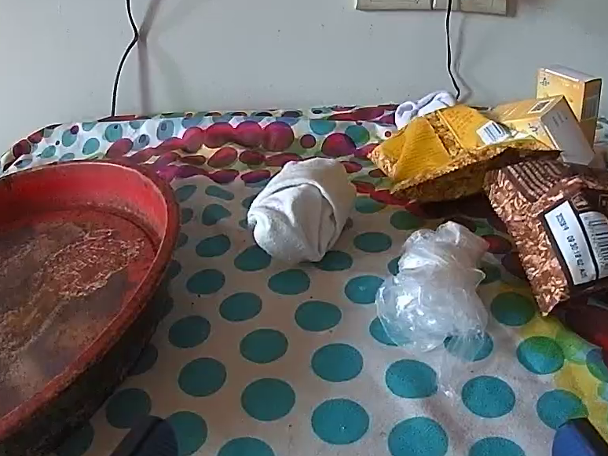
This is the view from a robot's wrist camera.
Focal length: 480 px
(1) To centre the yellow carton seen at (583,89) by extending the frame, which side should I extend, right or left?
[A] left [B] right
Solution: B
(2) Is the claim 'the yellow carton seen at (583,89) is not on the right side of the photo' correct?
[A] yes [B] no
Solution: B
